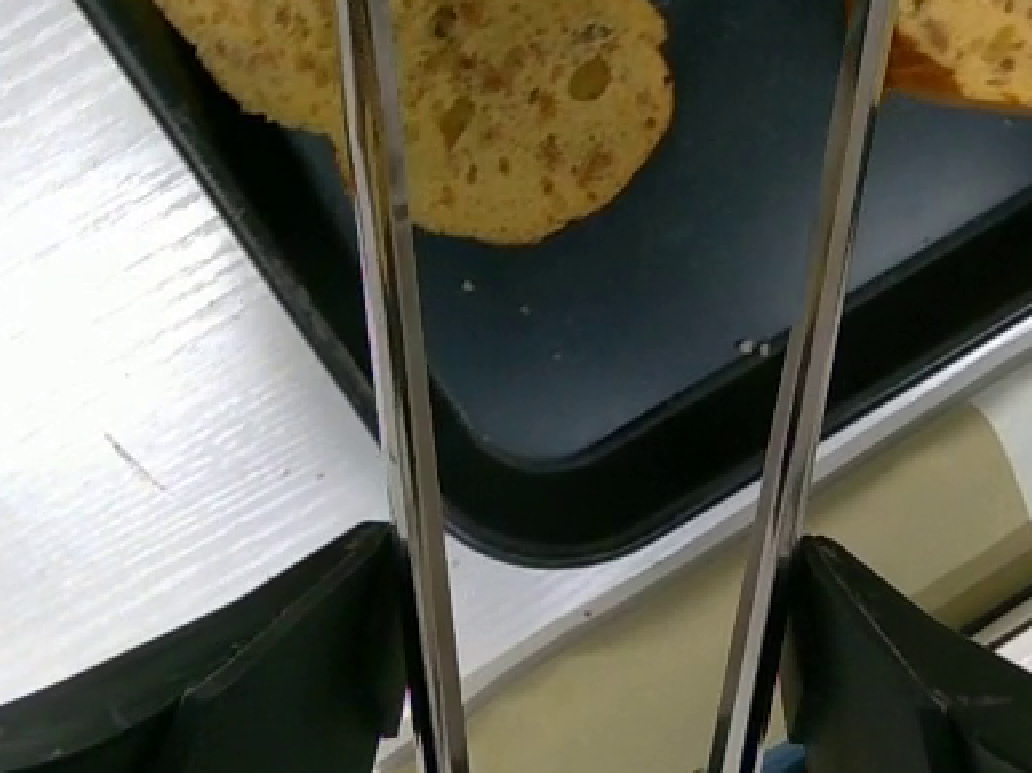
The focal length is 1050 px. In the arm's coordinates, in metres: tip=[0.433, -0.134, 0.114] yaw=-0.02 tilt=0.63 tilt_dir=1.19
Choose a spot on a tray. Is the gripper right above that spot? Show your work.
Tray: pixel (686, 187)
Where the gripper would land: (502, 391)
Error right in the image ≈ 0.042 m
Error up in the image ≈ 0.045 m
Image right, in the arm's axes = (cos(yaw), sin(yaw)) = (cos(-0.02), sin(-0.02)) = (1.000, -0.020)
Image up, in the arm's axes = (-sin(yaw), cos(yaw)) = (0.020, 1.000)
Move = error right × image right + error up × image up = 0.042 × (1.000, -0.020) + 0.045 × (0.020, 1.000) = (0.043, 0.044) m
New position = tip + move = (0.433, -0.134) + (0.043, 0.044) = (0.476, -0.090) m
Length of the move = √(0.043² + 0.044²) = 0.062 m
Lined up (within 0.02 m)? 0.062 ≥ 0.02, so no
